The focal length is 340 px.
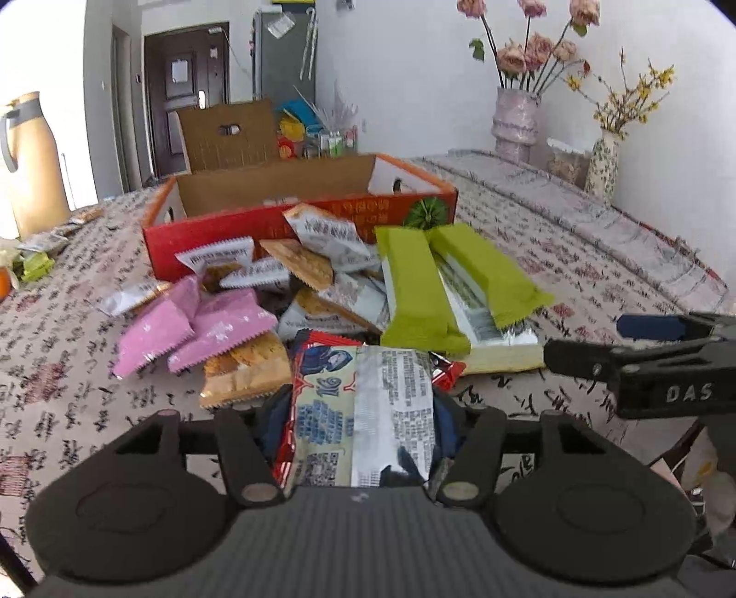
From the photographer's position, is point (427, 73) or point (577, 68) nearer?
point (577, 68)

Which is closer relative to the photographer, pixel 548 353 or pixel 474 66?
pixel 548 353

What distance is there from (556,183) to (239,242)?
720 mm

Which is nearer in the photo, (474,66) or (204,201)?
(204,201)

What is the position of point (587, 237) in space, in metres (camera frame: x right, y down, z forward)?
(0.354, -0.110, 0.448)

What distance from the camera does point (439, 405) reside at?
0.381ft

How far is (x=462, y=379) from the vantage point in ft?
0.731

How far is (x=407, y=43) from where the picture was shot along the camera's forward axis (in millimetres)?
1272

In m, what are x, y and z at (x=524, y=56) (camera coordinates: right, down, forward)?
(0.354, -0.549, 0.540)

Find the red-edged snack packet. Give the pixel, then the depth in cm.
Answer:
[363,405], 12.2 cm

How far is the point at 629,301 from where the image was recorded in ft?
1.034

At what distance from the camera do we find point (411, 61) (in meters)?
1.301

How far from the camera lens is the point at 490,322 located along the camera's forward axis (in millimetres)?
234

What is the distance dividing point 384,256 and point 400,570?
0.241 meters

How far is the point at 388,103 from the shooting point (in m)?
1.600

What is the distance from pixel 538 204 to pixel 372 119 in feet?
5.187

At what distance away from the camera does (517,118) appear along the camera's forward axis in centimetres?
72.0

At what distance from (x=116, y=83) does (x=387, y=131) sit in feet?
10.282
